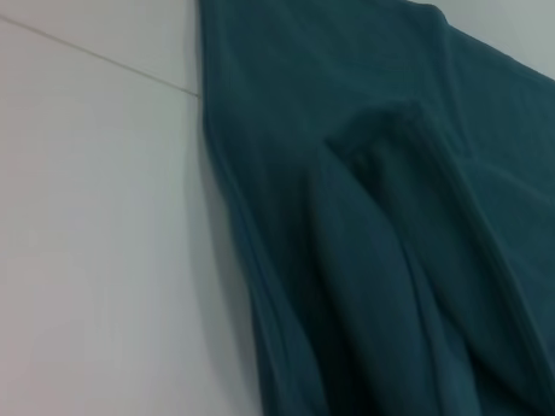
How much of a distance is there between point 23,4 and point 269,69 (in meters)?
0.119

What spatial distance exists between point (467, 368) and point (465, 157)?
0.518 ft

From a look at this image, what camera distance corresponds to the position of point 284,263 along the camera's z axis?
281mm

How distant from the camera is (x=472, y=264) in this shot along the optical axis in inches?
11.91

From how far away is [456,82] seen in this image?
0.476 metres

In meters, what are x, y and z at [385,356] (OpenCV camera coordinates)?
(0.039, 0.054, 0.266)

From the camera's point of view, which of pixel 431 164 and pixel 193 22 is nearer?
pixel 431 164

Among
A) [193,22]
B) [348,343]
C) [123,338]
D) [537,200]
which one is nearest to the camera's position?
[123,338]

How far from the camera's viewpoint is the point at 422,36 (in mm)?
495

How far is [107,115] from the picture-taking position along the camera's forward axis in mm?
288

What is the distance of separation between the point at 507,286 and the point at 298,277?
0.290 feet

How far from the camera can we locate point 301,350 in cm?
25.1

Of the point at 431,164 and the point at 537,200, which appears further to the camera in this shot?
the point at 537,200

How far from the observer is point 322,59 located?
0.405m

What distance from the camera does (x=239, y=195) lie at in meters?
0.291

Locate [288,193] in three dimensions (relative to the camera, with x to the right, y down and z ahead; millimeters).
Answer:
(5, -6, 312)

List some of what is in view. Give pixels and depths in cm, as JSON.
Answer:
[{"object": "loose ridge", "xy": [395, 146], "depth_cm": 31.3}]

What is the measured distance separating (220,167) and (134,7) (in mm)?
98
